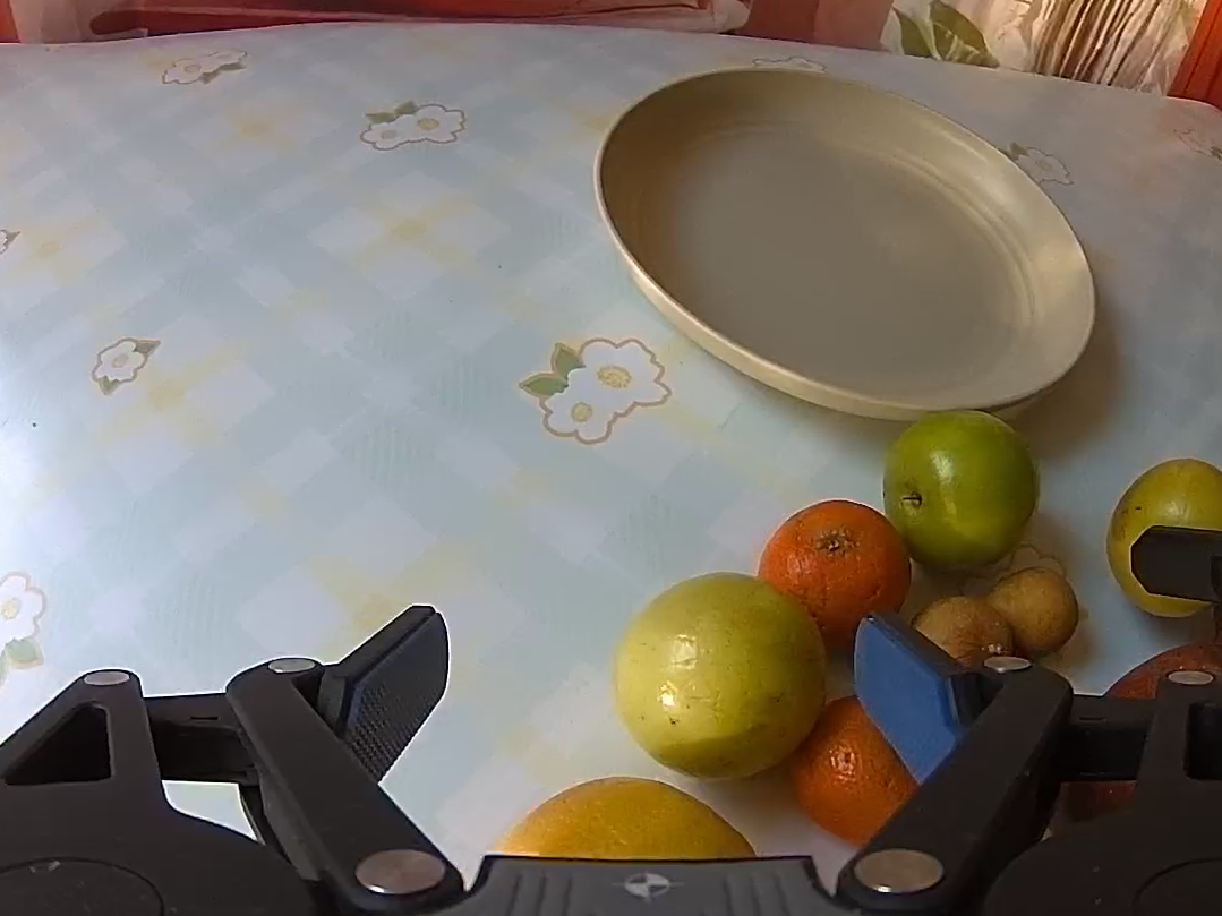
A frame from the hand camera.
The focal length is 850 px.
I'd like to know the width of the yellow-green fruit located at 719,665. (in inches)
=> About 1.8 in.
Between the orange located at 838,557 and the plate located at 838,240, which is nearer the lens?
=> The closer one is the orange.
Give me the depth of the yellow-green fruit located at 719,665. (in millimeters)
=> Roughly 171 mm.
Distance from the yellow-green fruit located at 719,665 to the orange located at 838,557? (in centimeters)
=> Approximately 4.9 cm.
